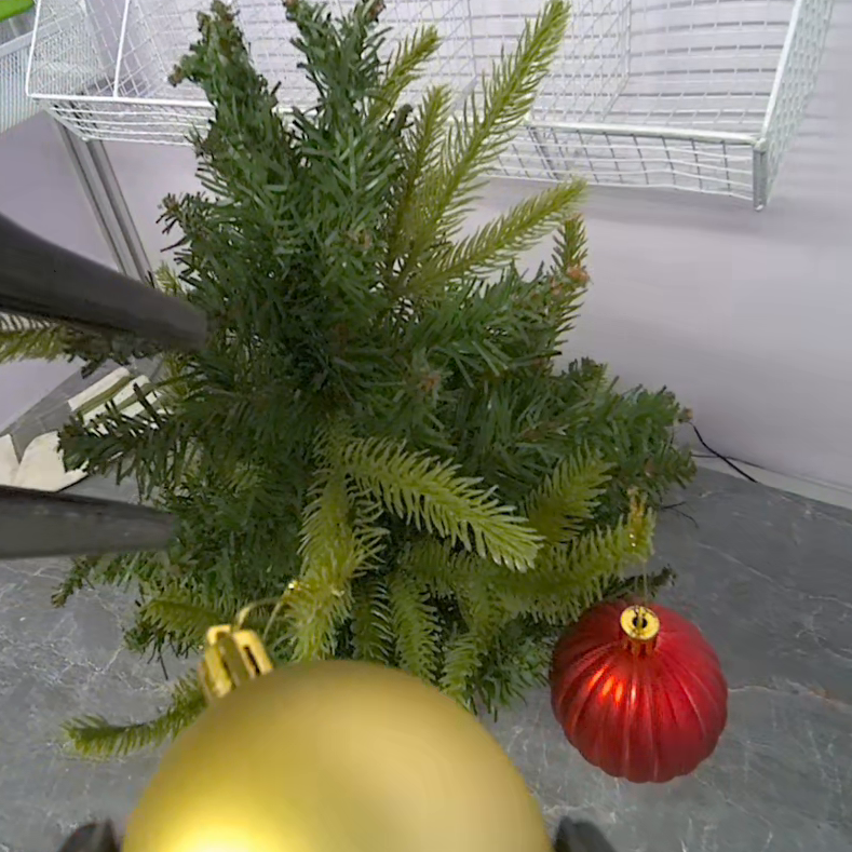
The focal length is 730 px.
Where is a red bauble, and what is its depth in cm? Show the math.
Location: (637, 683)
Endpoints: (638, 604), (638, 781)
Apparent size = 781 - 604 = 177 px
True size ≈ 5.4 cm
Depth = focal length × true size / apparent size = 730 × 5.4 / 177 = 22.3 cm
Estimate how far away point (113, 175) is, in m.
0.900
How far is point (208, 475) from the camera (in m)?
0.269
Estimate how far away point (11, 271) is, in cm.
11.6
